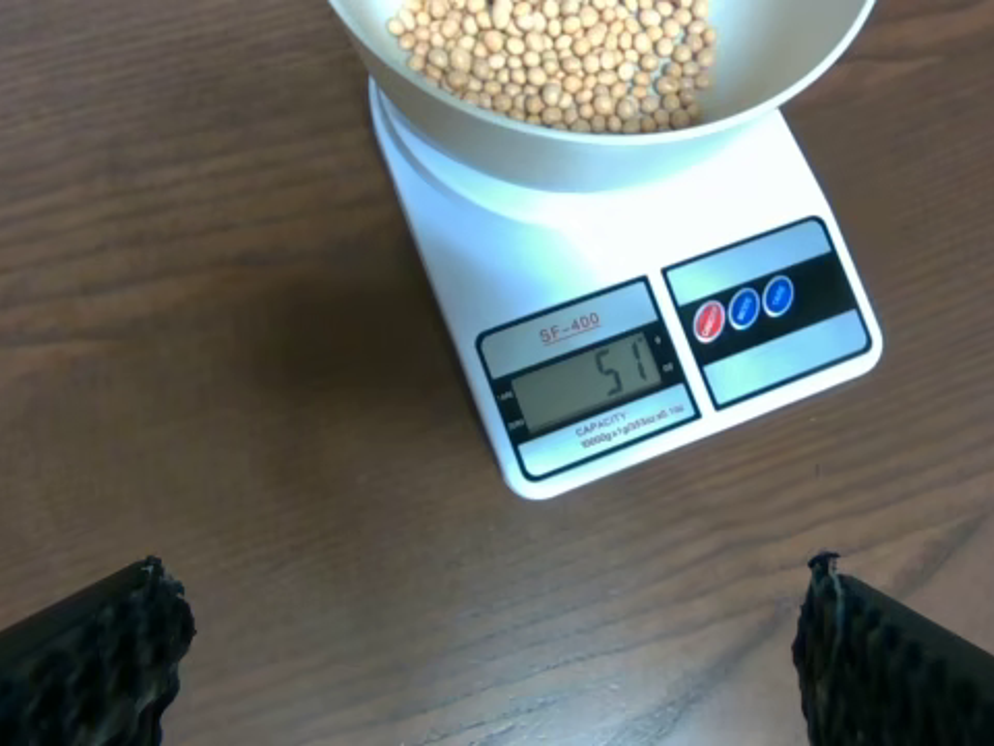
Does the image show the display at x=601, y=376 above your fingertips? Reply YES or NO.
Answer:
YES
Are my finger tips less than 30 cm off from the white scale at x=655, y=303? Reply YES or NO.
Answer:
YES
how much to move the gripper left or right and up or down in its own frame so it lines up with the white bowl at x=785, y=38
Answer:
9.2 cm to the right, then 7.5 cm up
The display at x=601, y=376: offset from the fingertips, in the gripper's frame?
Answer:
3.7 cm to the right, then 3.4 cm down, then 14.4 cm forward
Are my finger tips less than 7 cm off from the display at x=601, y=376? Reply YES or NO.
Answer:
NO
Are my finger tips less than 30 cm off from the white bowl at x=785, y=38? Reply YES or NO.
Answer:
YES
